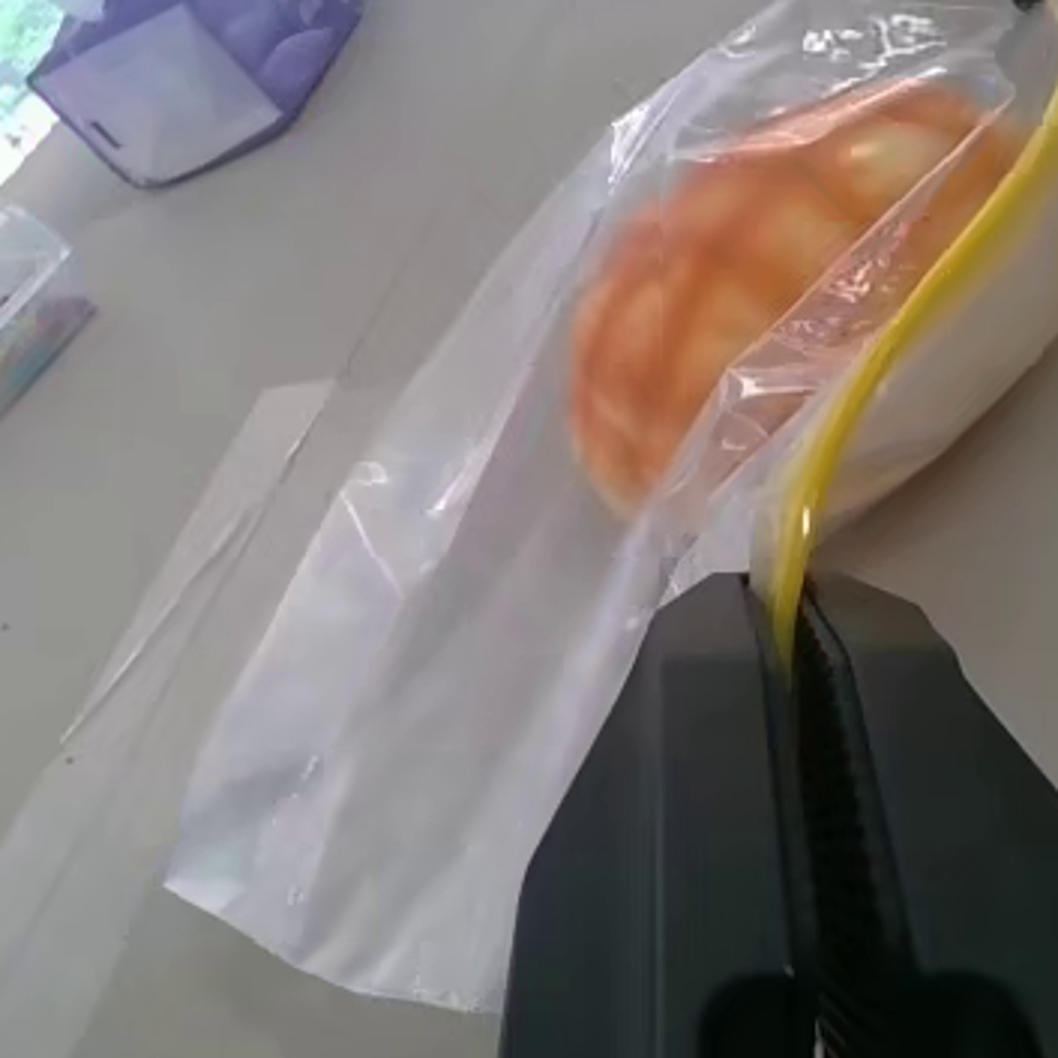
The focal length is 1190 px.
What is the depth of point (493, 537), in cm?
22.1
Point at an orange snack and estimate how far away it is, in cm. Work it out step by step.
Location: (708, 268)
Opposite edges: (569, 412), (970, 102)
Size in the image = √((970 - 569)² + (412 - 102)²) = 507 px
Real size ≈ 8.8 cm
Distance from the camera = focal length · real size / size in the image = 1190 · 8.8 / 507 = 20.7 cm
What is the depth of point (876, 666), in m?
0.08
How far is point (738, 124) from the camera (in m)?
0.23
